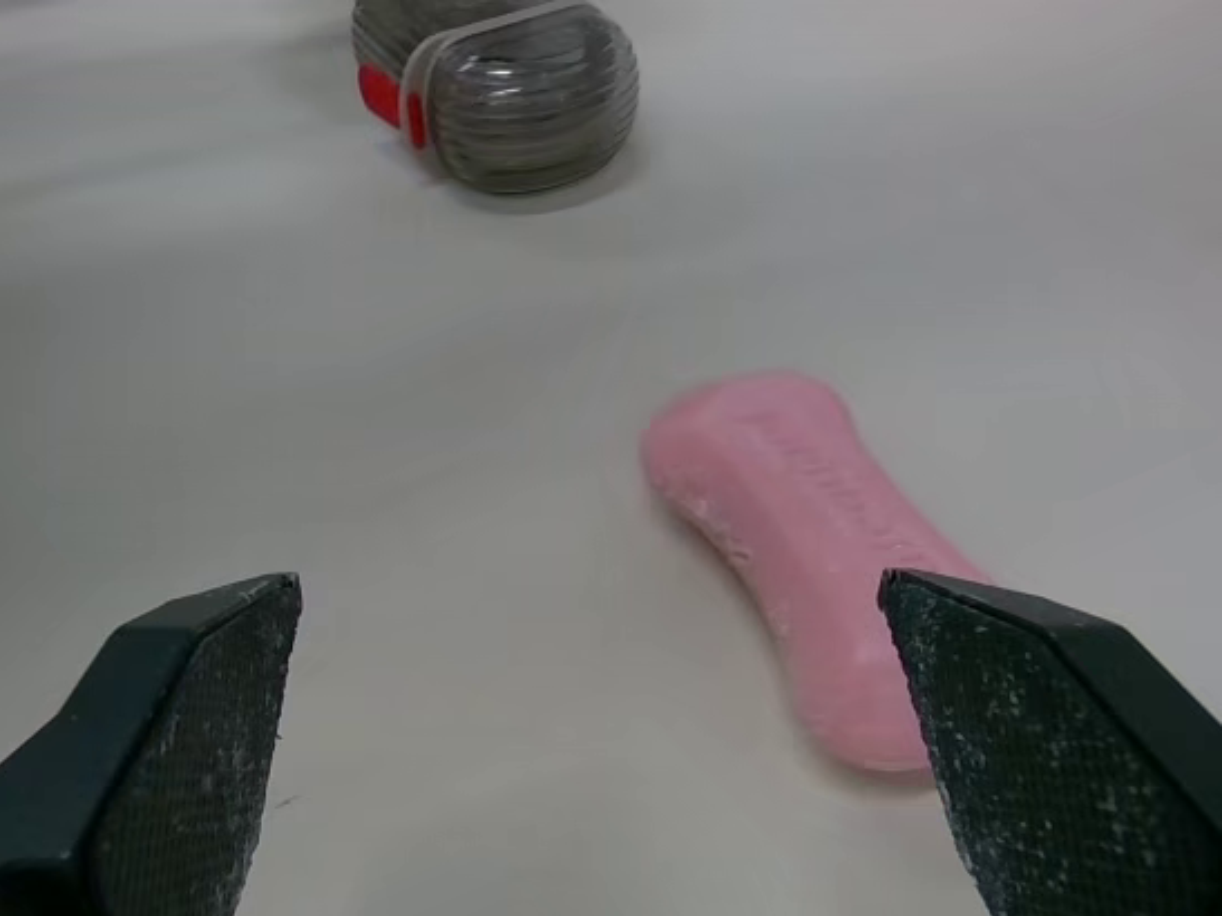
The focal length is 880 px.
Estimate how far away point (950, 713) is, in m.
0.088
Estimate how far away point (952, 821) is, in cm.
8.9
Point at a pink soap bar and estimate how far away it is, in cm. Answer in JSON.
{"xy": [762, 459], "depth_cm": 17.7}
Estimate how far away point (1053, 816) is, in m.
0.071
